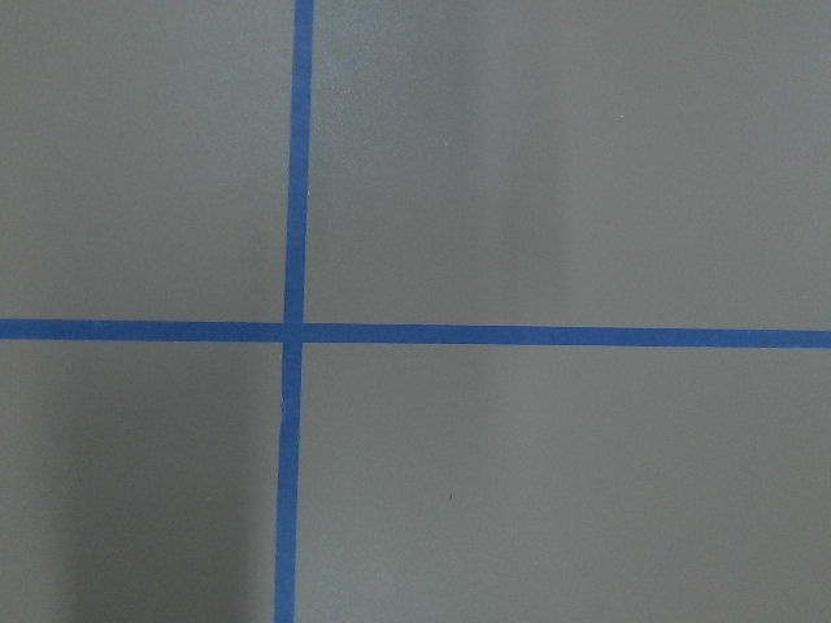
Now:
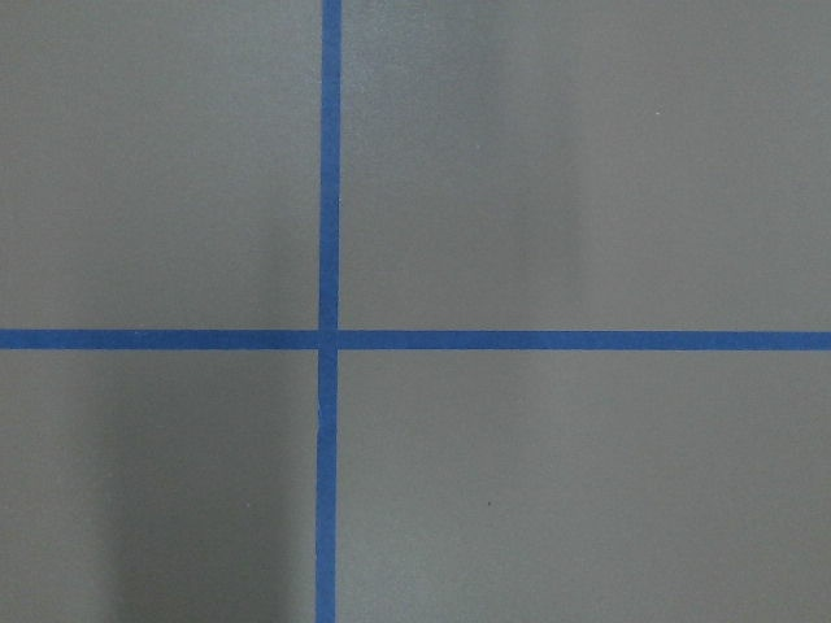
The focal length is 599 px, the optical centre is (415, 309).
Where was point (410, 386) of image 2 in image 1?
[375, 380]
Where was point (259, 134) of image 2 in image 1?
[227, 126]
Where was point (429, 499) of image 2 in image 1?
[391, 493]
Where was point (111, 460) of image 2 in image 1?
[67, 451]
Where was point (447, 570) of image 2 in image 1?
[408, 565]
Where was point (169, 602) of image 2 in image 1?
[124, 597]
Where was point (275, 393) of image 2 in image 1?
[238, 386]
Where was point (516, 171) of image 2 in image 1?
[483, 170]
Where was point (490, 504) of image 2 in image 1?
[452, 499]
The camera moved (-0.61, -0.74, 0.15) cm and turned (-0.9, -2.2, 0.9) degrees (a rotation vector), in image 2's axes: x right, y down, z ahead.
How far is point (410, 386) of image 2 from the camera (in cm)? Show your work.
In image 1: (375, 380)
Lens distortion: small
Without the rotation = (375, 380) rotated by (0.9, 2.2, -0.9) degrees = (399, 371)
Disparity in y = 371 - 386 = -15 px
Pixels from centre = 371 - 309 = 62 px
Depth = (focal length * move down - pixels from centre * move ahead) / disparity = (599 * (-0.74) - 62 * 0.15) / (-15) = (-443.26 - 9.3) / (-15) = -452.56 / (-15) = 30.2 cm
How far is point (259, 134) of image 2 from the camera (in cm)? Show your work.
In image 1: (227, 126)
Lens distortion: small
Without the rotation = (227, 126) rotated by (0.9, 2.2, -0.9) degrees = (248, 121)
Disparity in y = 121 - 134 = -13 px
Pixels from centre = 121 - 309 = -188 px
Depth = (focal length * move down - pixels from centre * move ahead) / disparity = (599 * (-0.74) - (-188) * 0.15) / (-13) = (-443.26 - (-28.2)) / (-13) = -415.06 / (-13) = 31.9 cm
